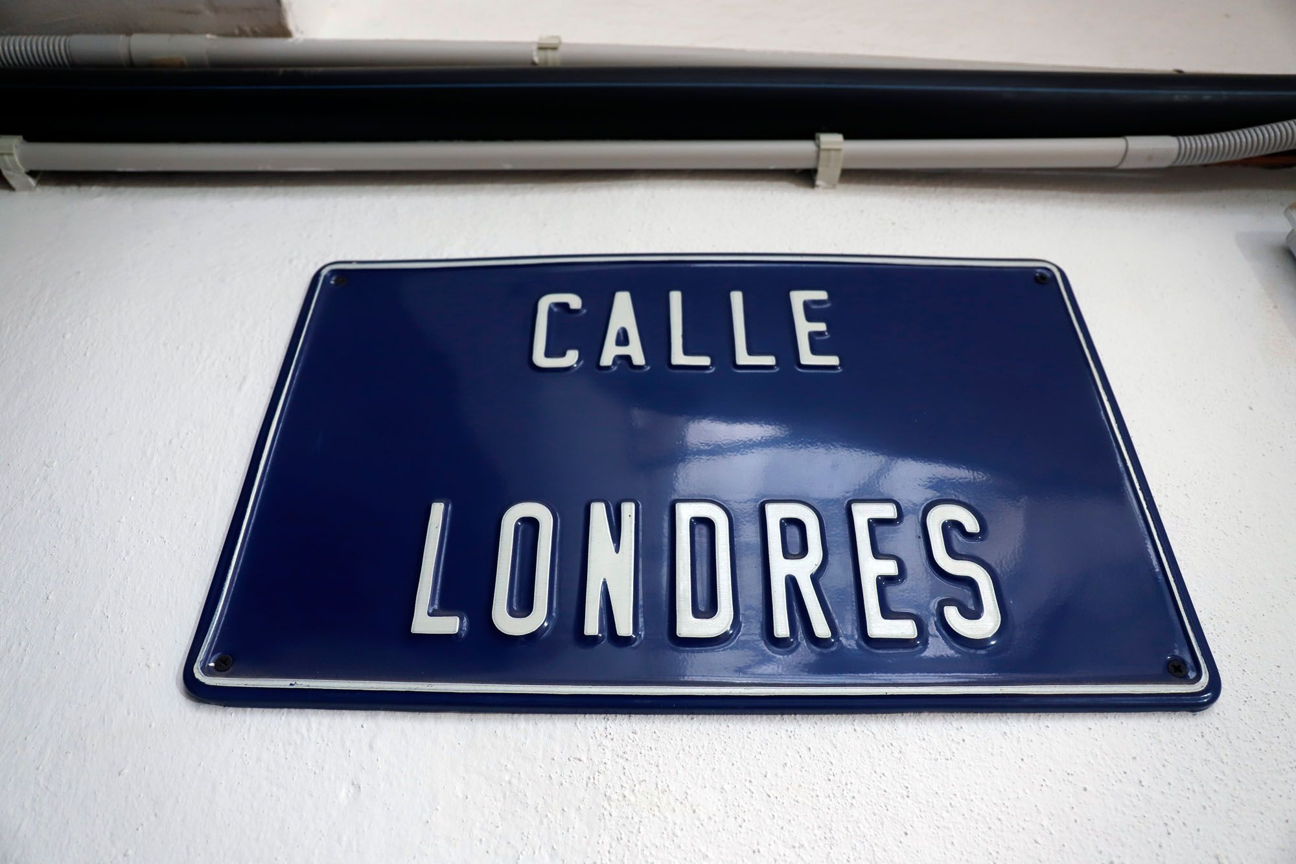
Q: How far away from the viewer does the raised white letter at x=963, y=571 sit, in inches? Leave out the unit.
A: 18.4
